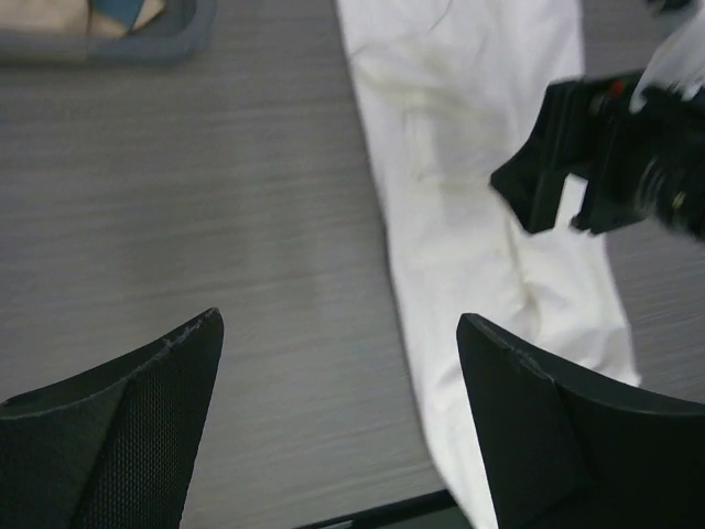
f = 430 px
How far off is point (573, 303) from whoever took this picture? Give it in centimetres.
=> 44.3 centimetres
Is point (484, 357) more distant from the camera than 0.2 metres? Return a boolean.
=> false
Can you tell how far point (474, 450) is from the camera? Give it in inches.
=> 16.6 inches
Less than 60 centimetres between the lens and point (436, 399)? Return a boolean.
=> true
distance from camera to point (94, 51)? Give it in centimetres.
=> 34.7 centimetres
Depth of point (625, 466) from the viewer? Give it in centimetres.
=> 6.2 centimetres
